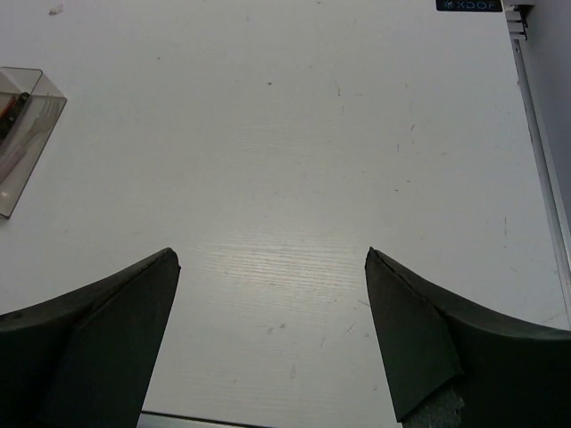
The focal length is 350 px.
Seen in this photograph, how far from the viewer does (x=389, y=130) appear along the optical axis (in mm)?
512

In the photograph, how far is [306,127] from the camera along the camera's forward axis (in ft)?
1.72

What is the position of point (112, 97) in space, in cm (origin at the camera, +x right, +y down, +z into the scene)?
(-28.7, -20.2, 57.5)

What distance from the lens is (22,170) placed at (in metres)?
0.53

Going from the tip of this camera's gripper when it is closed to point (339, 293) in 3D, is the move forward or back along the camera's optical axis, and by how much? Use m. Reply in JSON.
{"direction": "forward", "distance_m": 0.276}

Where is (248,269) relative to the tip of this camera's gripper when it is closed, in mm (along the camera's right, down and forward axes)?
(-41, 47, 296)

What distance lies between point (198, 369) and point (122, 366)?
0.34 m

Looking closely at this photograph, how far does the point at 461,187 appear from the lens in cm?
46.8

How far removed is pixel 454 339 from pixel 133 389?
94 mm

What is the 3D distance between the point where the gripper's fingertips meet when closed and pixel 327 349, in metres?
0.29

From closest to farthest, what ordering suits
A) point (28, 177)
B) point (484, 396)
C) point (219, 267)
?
point (484, 396) → point (219, 267) → point (28, 177)

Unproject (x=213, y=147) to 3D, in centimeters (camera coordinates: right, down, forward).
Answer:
(-10.8, -10.7, 52.1)

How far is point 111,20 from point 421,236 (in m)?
0.67

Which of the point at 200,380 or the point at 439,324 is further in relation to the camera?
the point at 200,380

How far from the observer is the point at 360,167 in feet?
1.61

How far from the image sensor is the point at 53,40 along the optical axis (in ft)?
2.10

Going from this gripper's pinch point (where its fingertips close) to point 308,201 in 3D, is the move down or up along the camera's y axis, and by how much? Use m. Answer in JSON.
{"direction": "up", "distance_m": 0.040}

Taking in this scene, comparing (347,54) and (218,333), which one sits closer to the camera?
(218,333)

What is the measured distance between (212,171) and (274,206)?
107 millimetres

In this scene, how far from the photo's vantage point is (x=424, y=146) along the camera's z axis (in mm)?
497

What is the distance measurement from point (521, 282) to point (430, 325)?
417mm

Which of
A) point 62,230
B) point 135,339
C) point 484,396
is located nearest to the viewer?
point 484,396

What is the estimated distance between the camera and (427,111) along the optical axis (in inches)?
20.49

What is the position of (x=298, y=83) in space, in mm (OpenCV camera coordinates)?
(20, -218, 559)

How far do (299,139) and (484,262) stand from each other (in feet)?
0.97

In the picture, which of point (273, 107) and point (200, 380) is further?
point (273, 107)

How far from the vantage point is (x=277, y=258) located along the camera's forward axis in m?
0.45
